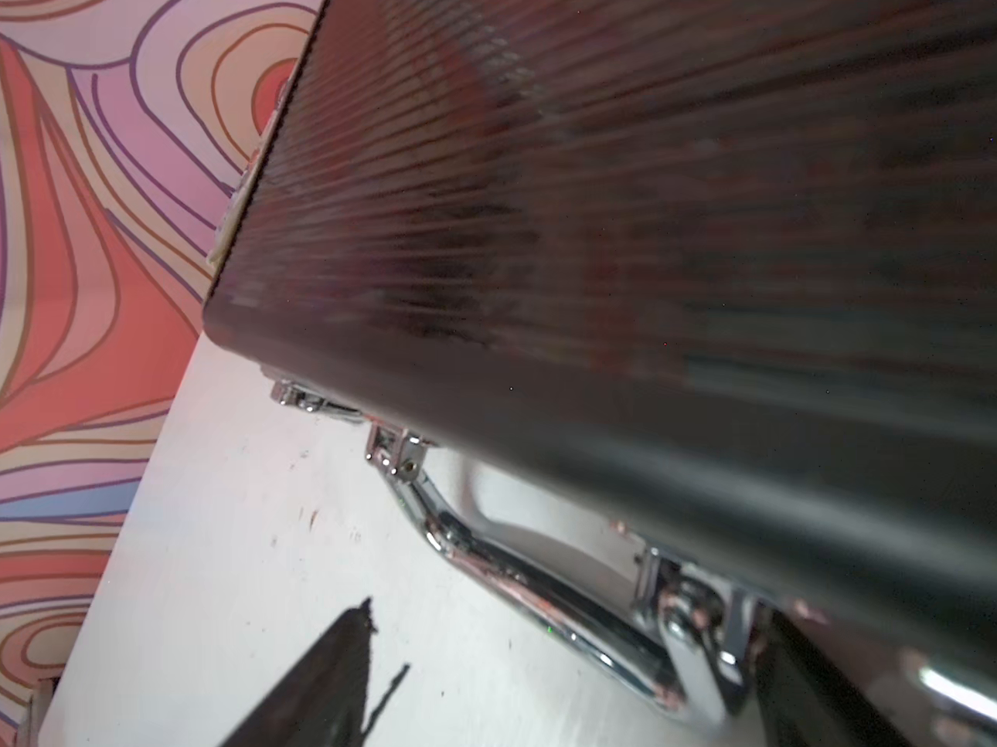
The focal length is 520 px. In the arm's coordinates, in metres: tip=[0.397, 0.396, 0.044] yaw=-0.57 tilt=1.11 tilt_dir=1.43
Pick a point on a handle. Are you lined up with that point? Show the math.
Handle: at (541, 601)
Spot straight below the gripper: (637, 638)
Gap right in the picture ~ -0.026 m
Gap up in the picture ~ 0.007 m
Picture right, in the arm's axes = (cos(yaw), sin(yaw)) = (cos(-0.57), sin(-0.57)) = (0.842, -0.540)
Picture up, in the arm's axes = (-sin(yaw), cos(yaw)) = (0.540, 0.842)
Move = gap right * picture right + gap up * picture up = -0.026 * (0.842, -0.540) + 0.007 * (0.540, 0.842) = (-0.018, 0.020) m
Target = tip + move = (0.397, 0.396) + (-0.018, 0.020) = (0.379, 0.416) m
Length of the move = sqrt((-0.018)**2 + 0.020**2) = 0.027 m
Lined up (within 0.02 m)? 0.027 >= 0.02, so no
